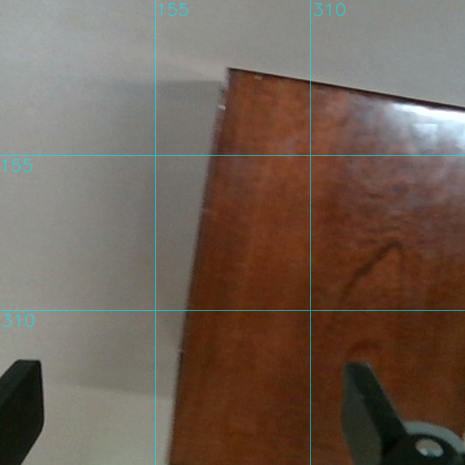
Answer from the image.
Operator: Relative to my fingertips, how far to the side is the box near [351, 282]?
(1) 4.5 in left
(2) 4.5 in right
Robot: 2
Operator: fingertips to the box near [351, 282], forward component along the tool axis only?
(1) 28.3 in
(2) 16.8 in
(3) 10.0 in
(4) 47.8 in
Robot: 3
